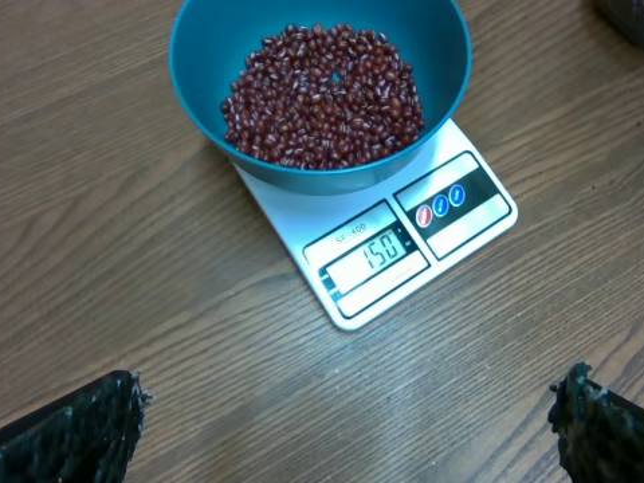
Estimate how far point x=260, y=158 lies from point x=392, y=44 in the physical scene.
12.7cm

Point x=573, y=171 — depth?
I'd say 32.2cm.

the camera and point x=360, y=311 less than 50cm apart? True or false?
true

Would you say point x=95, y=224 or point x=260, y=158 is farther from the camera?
I think point x=95, y=224.

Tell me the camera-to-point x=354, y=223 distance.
About 29.2cm.

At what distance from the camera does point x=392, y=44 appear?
I'd say 30.1cm.

